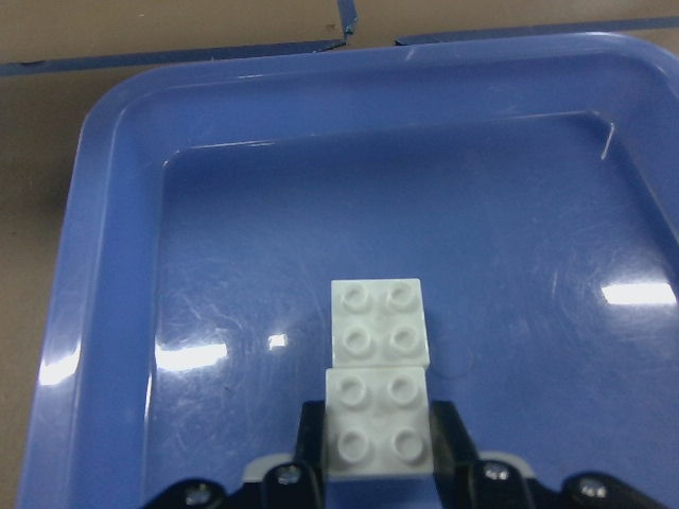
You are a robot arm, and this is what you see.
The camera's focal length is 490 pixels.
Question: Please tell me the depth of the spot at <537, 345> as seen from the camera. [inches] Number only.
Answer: 7.3

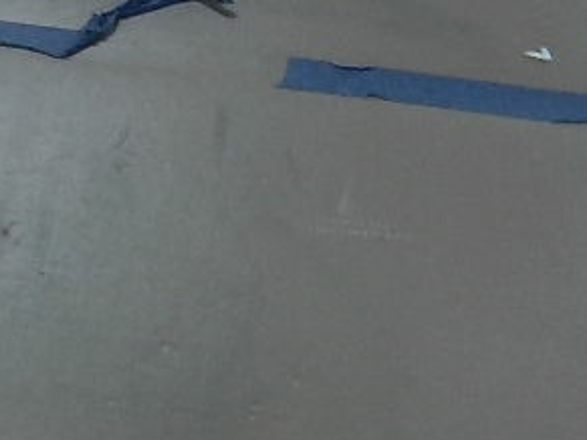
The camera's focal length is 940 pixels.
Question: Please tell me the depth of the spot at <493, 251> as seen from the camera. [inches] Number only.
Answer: 9.5

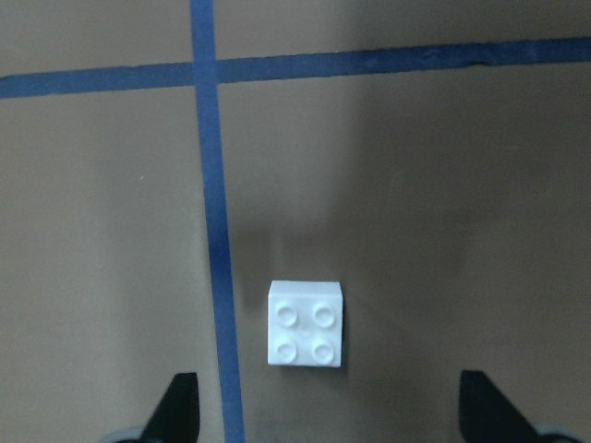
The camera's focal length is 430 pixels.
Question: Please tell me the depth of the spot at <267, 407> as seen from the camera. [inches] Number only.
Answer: 8.4

